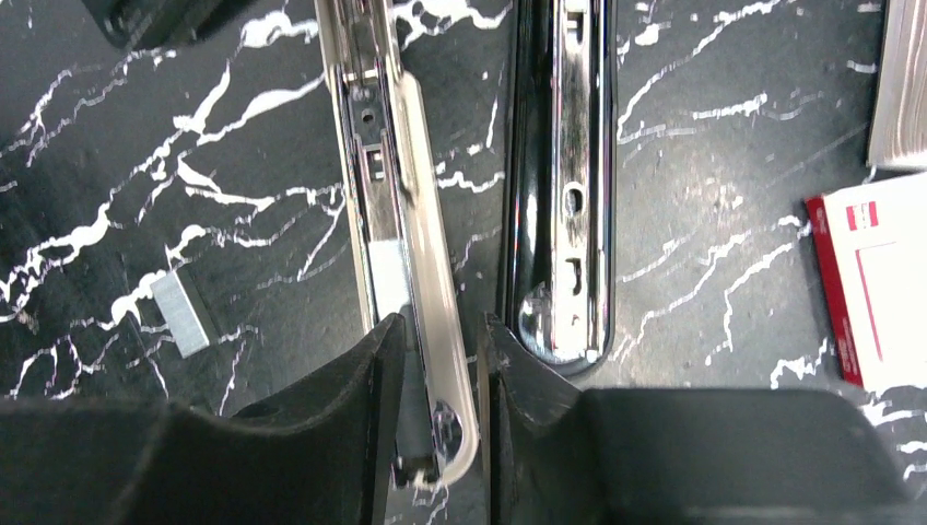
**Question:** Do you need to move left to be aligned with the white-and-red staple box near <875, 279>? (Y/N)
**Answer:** N.

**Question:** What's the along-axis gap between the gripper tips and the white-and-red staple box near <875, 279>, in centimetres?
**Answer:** 1.5

